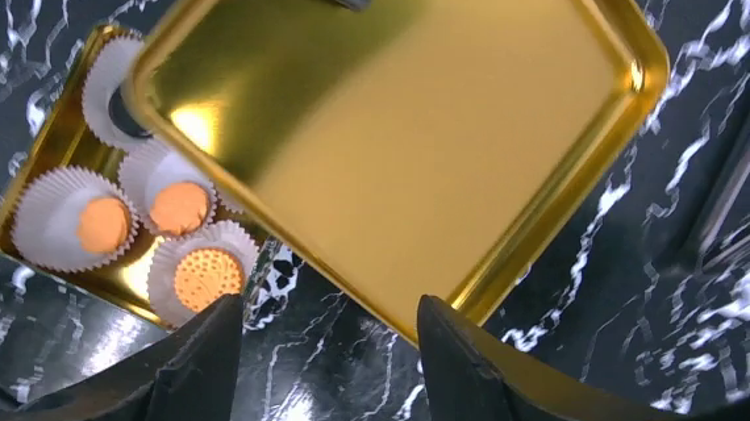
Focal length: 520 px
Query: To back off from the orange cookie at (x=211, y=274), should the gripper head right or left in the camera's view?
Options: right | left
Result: right
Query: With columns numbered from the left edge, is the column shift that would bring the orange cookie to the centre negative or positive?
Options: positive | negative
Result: positive
